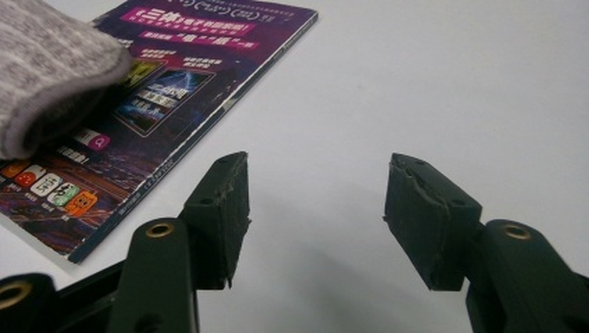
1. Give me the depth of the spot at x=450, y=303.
~11.4 centimeters
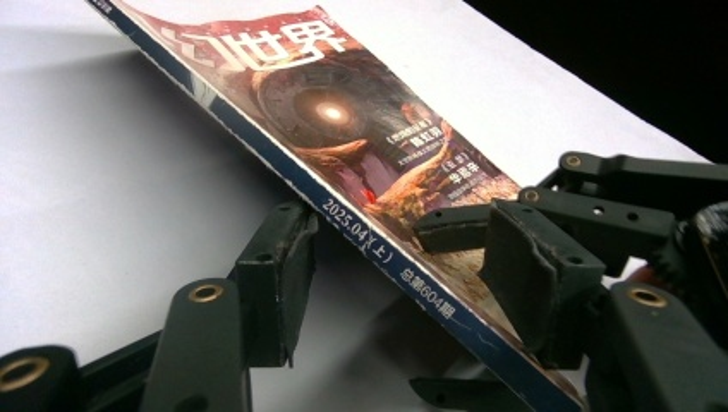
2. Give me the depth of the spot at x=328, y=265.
~16.6 centimeters
